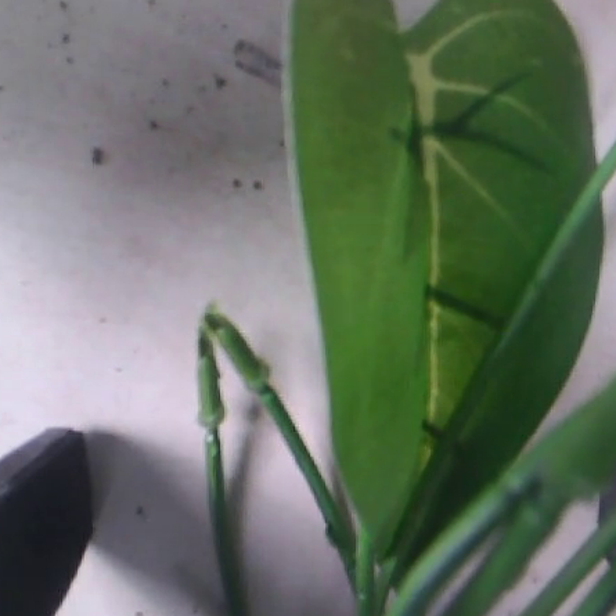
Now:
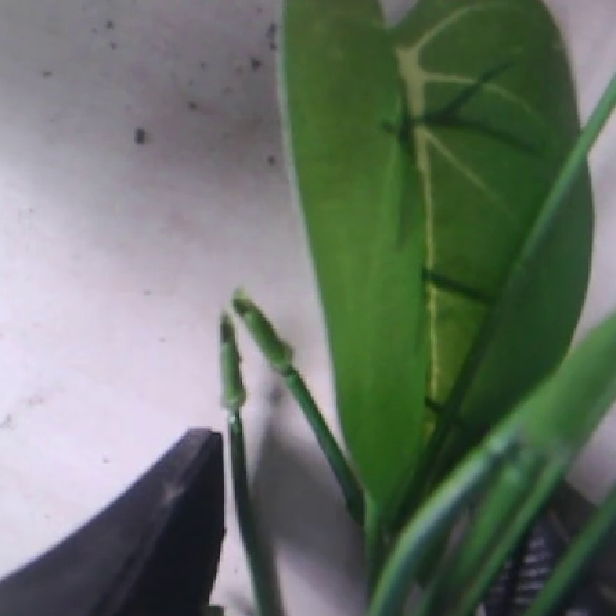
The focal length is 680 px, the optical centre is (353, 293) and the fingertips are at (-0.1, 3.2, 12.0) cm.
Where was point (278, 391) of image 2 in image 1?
[256, 408]
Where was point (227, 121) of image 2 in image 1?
[191, 140]
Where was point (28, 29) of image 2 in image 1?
out of view
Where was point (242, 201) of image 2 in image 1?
[207, 222]
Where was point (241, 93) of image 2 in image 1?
[205, 112]
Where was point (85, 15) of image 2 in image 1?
[40, 27]
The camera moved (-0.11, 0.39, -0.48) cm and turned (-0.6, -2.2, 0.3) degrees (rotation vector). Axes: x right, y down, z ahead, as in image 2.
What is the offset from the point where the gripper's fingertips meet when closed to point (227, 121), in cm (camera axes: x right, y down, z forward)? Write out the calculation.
In image 1: (191, 140)
Lens distortion: small
Corrected for the turn = (191, 140) rotated by (0.6, 2.2, -0.3) degrees = (217, 135)
Shift in y = 135 - 121 = 14 px
Pixels from centre = 135 - 293 = -158 px
Depth = (focal length · move down - pixels from centre · move ahead) / shift = (680 · 0.39 - (-158) · (-0.48)) / 14 = (265.2 - 75.84) / 14 = 189.36 / 14 = 13.5 cm
Right of the camera = (x - centre x) · depth / focal length = (227 - 353) · 13.5 / 680 = -2.5 cm
Down from the camera = (y - centre y) · depth / focal length = (121 - 293) · 13.5 / 680 = -3.4 cm
Offset = (right, down, depth) - fingertips = (-2.5, -3.4, 13.5) - (-0.1, 3.2, 12.0) = (-2.4, -6.6, 1.5) cm
Would the fingertips close on that exact spot? no
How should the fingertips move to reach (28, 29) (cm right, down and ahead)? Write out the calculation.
In image 1: out of view, so can't triangulate
Estimated depth ≈ 12.6 cm
Right of the camera = (x - centre x) · depth / focal length = (28 - 353) · 12.6 / 680 = -6.0 cm
Down from the camera = (y - centre y) · depth / focal length = (29 - 293) · 12.6 / 680 = -4.9 cm
Offset = (right, down, depth) - fingertips = (-6.0, -4.9, 12.6) - (-0.1, 3.2, 12.0) = (-5.9, -8.1, 0.6) cm
Would the fingertips close on that exact spot? no
